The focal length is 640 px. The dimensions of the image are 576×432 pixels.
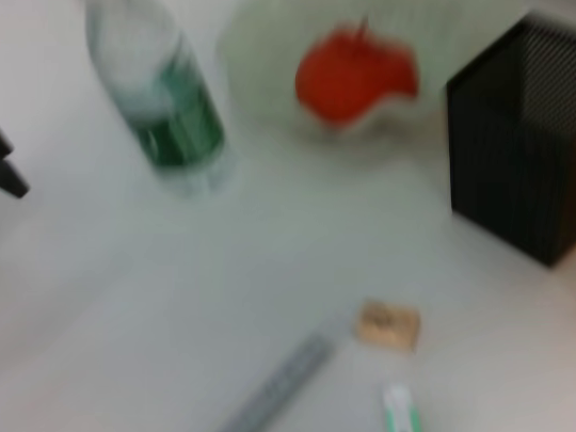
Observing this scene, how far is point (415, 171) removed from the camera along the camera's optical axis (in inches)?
16.51

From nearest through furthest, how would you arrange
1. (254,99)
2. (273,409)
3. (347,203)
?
(273,409) < (347,203) < (254,99)

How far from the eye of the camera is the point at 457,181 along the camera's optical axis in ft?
1.24

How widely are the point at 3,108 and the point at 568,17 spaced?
0.45m

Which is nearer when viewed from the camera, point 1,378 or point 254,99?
point 1,378

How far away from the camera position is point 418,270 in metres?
0.37

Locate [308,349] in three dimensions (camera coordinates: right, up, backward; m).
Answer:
(0.012, -0.074, -0.358)

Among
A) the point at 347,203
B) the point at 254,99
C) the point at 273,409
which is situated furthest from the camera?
the point at 254,99

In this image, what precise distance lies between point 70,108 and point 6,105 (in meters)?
0.06

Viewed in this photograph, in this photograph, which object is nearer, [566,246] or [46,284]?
[566,246]

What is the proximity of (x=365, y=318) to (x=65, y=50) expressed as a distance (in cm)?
38.9

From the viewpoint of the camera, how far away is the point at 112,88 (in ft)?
1.29

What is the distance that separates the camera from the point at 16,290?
16.81 inches

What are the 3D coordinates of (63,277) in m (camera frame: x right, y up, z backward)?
(-0.145, -0.040, -0.425)

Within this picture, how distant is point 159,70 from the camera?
38.3 cm

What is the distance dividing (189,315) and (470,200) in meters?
0.18

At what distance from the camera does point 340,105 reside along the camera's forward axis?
42.0 cm

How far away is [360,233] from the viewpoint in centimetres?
39.8

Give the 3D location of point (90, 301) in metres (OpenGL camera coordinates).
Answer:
(-0.123, -0.053, -0.409)

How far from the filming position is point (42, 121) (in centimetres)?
52.9

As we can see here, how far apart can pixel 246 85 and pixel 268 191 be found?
101mm

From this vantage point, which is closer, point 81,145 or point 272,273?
point 272,273

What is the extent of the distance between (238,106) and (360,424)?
26.1cm
